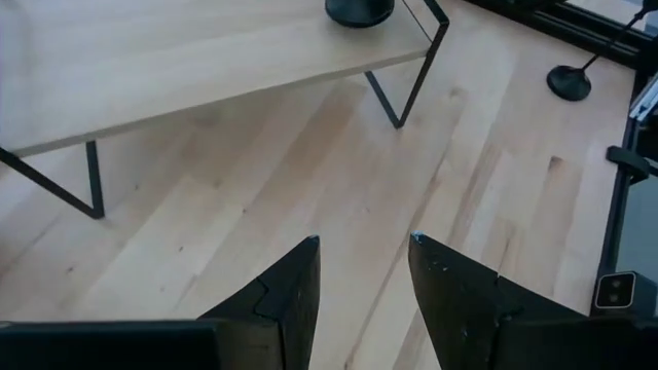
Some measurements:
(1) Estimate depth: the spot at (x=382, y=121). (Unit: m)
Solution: Around 0.483 metres.
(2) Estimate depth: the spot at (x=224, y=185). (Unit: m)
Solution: Around 0.425 metres.
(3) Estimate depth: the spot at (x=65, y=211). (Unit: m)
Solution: Around 0.397 metres.
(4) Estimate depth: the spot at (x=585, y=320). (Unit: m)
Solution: Around 0.041 metres.
